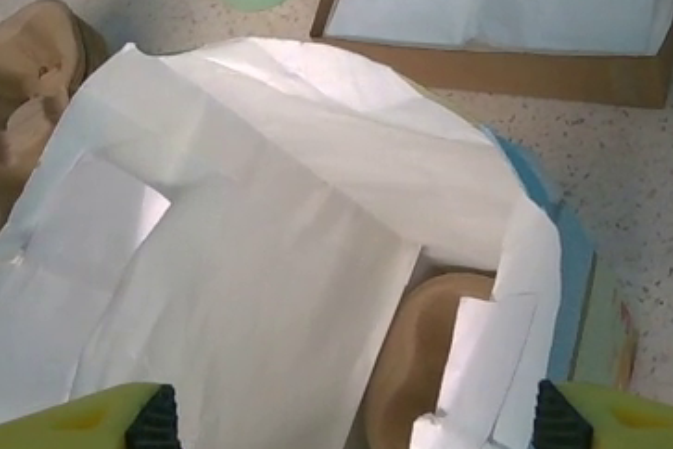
- On screen, must the box located at column 634, row 82 move down or up to reach the paper bag located at column 227, row 218?
A: down B: up
- A: down
- For the box located at column 634, row 82, the stationary target, which direction must the paper bag located at column 227, row 218 be moved horizontally in the image?
A: left B: right
- B: right
- Along the camera's depth axis, is the paper bag located at column 227, row 218 farther or closer than the box located at column 634, row 82?
A: farther B: closer
- B: closer
